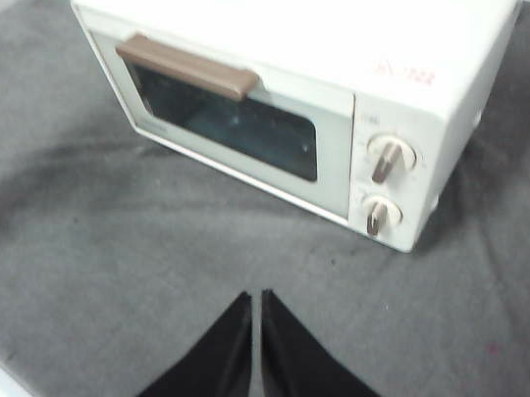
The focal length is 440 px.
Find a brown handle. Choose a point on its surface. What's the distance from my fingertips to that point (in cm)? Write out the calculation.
Where the fingertips would meet: at (257, 305), depth ≈ 12.3 cm
Brown handle: at (232, 82), depth ≈ 34.7 cm
Ahead = object depth − fingertip depth = 34.7 − 12.3 = 22.4 cm
Right of the fingertips ≈ -1.8 cm
Down from the fingertips ≈ -12.2 cm
Straight-line distance = √(ahead² + right² + down²) = √(22.4² + (-1.8)² + (-12.2)²) = 25.6 cm
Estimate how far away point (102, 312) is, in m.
0.454
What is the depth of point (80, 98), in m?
0.666
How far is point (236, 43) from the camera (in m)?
0.354
